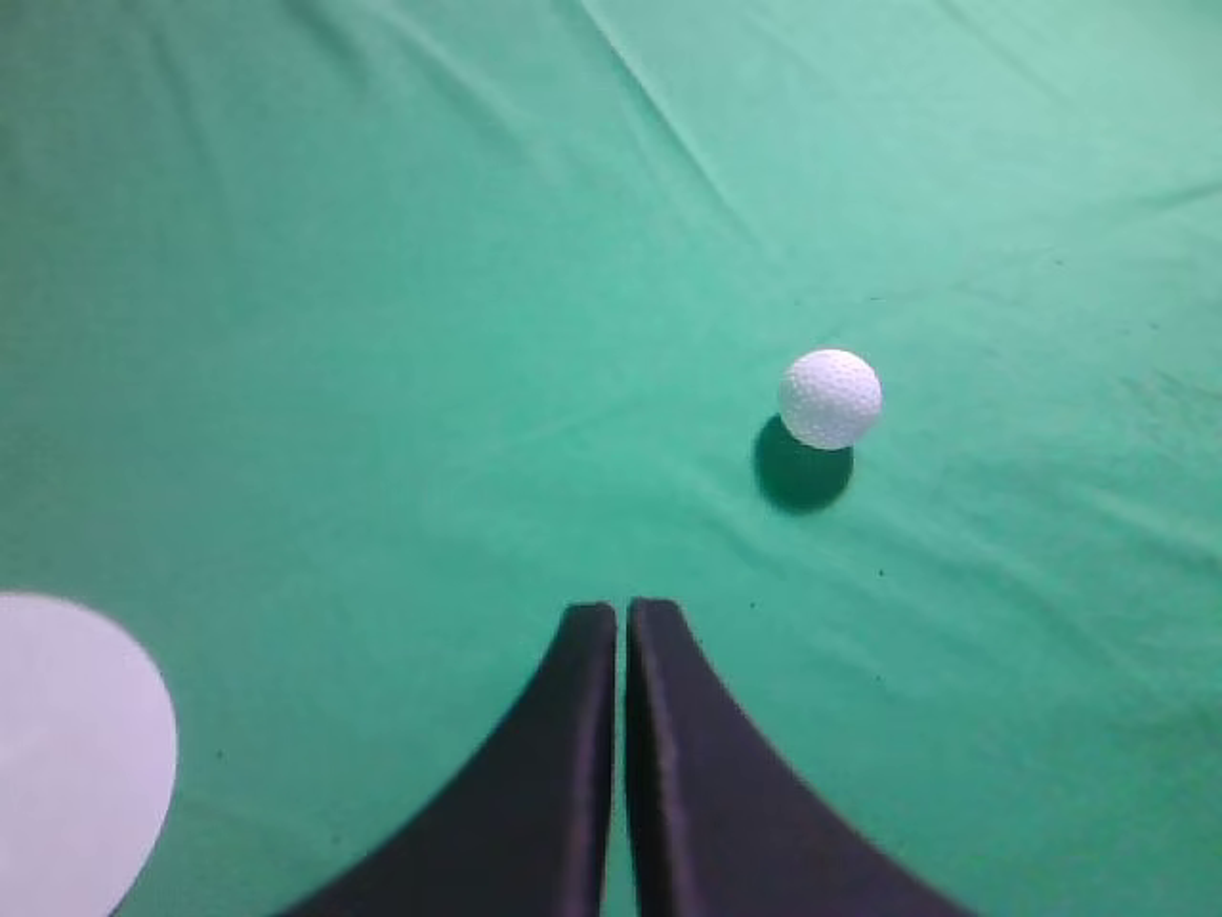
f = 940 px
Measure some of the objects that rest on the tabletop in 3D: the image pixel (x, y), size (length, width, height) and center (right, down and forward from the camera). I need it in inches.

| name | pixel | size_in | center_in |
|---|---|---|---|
| white ball | [829, 400] | [1.4, 1.1, 1.7] | [3.2, -0.6, 14.4] |

